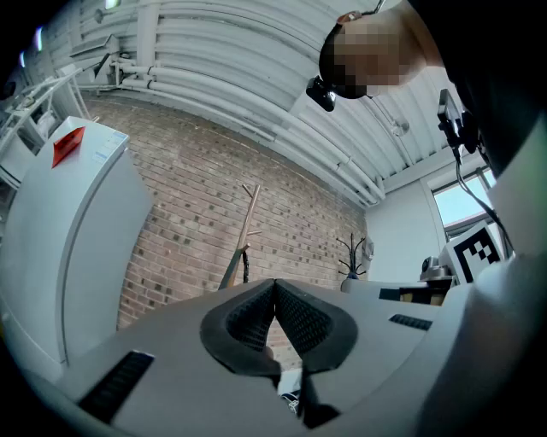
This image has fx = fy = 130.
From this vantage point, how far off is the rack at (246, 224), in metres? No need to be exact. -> 0.64 metres
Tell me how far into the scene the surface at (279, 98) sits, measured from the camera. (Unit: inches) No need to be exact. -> 45 inches
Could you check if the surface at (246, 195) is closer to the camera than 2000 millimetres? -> yes
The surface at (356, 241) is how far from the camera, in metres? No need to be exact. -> 1.67 metres
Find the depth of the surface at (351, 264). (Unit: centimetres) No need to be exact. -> 106 centimetres
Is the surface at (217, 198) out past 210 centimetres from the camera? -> no
